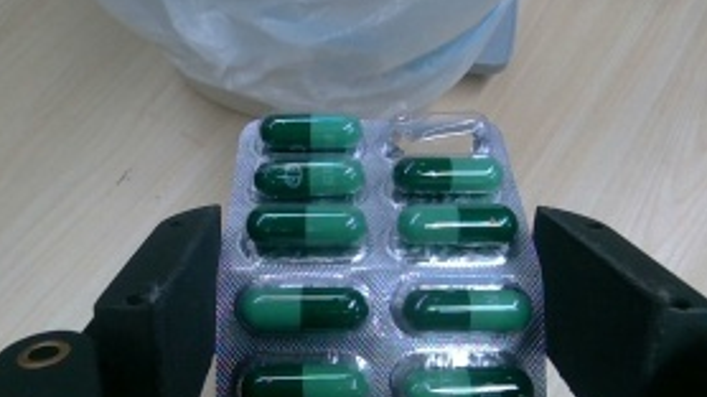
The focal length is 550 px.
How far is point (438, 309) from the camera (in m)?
0.083
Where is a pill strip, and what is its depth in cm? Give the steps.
Pixel: (375, 314)
Edges: (217, 314), (545, 314)
Size in the image = 545 − 217 = 328 px
Physical size ≈ 5.1 cm
Distance = focal length × physical size ÷ size in the image = 550 × 5.1 ÷ 328 = 8.6 cm
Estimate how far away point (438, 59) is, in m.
0.248
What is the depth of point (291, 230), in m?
0.088
